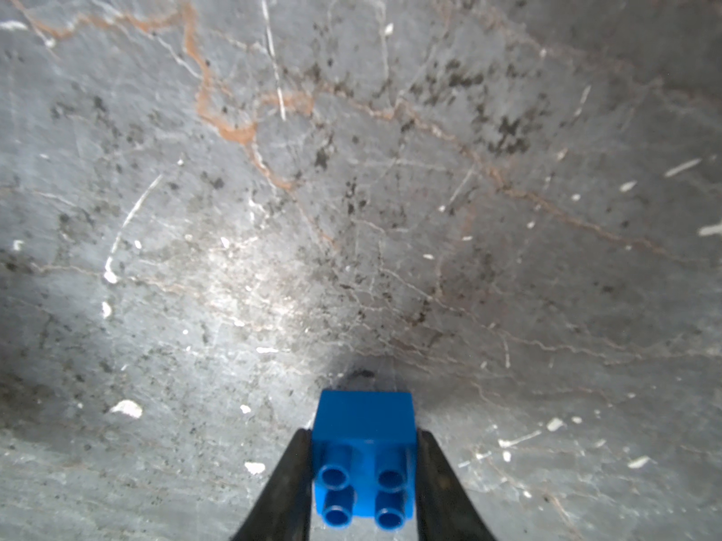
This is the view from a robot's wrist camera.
Pixel <479, 366> lies at roughly 10 cm from the camera.
Of the pair pixel <305, 399> and pixel <549, 56>, the one farther out is pixel <305, 399>.
The estimated distance from pixel <607, 292> to the small blue square lego at pixel <364, 421> is 8 cm.
Ranking pixel <561, 502> and pixel <22, 236> by depth, the farther comes out as pixel <561, 502>.
From the look of it, the small blue square lego at pixel <364, 421> is 9 cm from the camera.
The depth of pixel <94, 359> is 11 cm.
